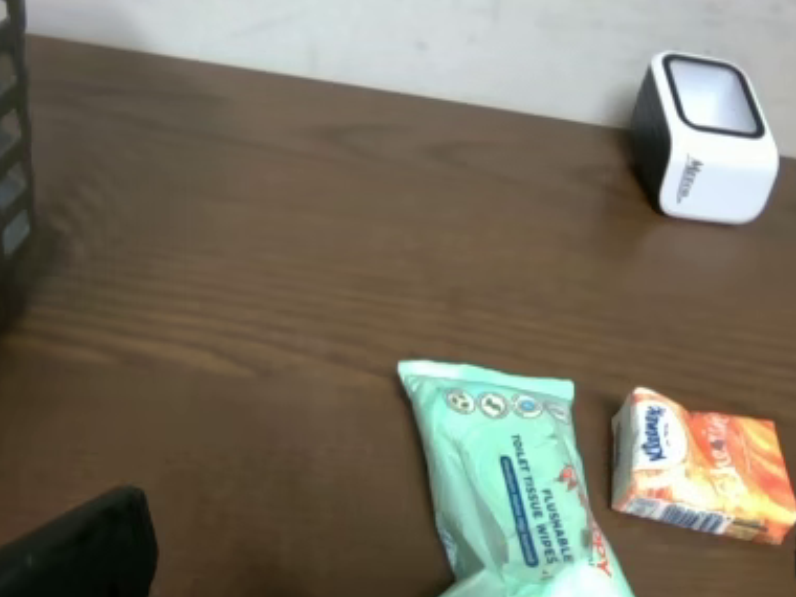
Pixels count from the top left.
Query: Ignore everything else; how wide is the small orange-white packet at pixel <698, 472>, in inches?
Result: Somewhere near 2.1 inches.
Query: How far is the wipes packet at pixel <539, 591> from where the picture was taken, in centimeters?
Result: 23.0 centimeters.
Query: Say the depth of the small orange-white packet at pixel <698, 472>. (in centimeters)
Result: Approximately 27.9 centimeters.
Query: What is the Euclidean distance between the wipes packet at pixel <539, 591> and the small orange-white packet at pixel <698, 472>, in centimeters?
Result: Around 9.0 centimeters, point to point.
